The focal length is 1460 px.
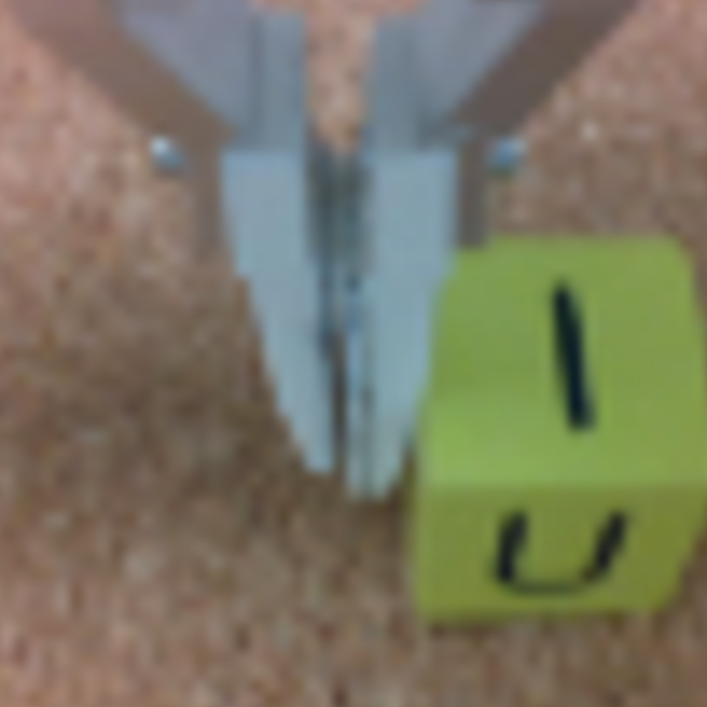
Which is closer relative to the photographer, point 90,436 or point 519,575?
point 519,575

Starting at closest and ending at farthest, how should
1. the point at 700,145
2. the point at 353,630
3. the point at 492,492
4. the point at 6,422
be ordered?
the point at 492,492 → the point at 353,630 → the point at 6,422 → the point at 700,145

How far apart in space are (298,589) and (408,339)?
47mm

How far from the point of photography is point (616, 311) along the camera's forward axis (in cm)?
16.5

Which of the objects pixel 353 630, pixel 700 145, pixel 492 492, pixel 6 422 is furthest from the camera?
pixel 700 145

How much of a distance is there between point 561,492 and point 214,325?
78mm

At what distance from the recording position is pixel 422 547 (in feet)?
0.565

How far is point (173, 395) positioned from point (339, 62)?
2.69 inches

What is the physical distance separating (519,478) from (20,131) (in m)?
0.122

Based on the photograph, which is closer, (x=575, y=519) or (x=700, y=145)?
(x=575, y=519)

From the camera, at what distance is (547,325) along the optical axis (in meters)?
0.170

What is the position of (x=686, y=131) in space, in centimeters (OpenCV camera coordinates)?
(5.3, -3.6, 23.4)

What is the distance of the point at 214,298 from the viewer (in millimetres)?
222

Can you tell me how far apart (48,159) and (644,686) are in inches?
4.95

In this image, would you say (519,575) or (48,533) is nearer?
(519,575)

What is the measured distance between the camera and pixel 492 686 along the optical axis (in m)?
0.186

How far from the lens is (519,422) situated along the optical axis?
15.9cm

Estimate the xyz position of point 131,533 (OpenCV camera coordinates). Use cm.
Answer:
(-3.1, 2.5, 20.1)

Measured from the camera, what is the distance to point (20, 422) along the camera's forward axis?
0.212 m

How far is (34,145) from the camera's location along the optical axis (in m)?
0.240

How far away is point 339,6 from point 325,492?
3.67 inches

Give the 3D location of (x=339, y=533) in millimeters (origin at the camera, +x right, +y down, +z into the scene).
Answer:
(-2, 25, 199)

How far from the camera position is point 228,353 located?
0.216 metres
